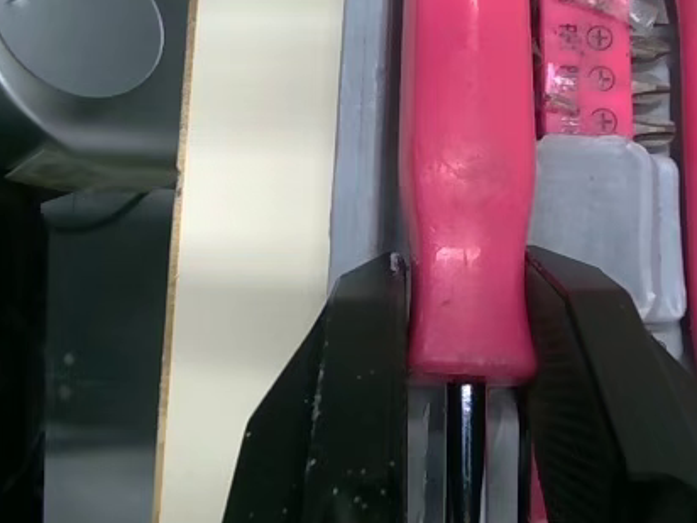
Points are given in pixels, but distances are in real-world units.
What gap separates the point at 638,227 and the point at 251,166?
7.1 cm

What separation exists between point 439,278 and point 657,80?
0.056 meters

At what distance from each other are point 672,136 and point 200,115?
0.287 feet

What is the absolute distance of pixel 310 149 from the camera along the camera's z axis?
126 millimetres

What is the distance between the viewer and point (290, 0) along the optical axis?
5.15 inches

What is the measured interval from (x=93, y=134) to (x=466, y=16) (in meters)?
0.175

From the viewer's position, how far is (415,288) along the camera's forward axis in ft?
0.305

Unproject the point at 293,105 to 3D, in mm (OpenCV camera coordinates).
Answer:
(-10, -30, 128)

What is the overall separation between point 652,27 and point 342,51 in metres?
0.054

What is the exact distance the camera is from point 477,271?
0.090 meters

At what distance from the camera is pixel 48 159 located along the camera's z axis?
0.243m

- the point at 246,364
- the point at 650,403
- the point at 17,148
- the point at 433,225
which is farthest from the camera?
the point at 17,148

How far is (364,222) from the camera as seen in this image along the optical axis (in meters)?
0.110

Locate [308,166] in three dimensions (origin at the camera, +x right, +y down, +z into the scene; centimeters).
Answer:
(-0.7, -1.8, 12.6)

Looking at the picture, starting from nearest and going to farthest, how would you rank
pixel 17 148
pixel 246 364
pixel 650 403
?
pixel 650 403 → pixel 246 364 → pixel 17 148

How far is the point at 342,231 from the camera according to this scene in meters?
0.110

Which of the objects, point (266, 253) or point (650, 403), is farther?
point (266, 253)

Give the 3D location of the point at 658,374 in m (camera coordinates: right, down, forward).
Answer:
(0.031, 0.011, 0.064)

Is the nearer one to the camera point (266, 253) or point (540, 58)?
point (540, 58)

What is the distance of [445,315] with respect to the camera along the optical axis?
0.090 meters

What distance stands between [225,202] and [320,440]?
75 millimetres

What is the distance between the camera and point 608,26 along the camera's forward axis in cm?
10.6

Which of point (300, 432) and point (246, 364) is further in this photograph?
point (246, 364)
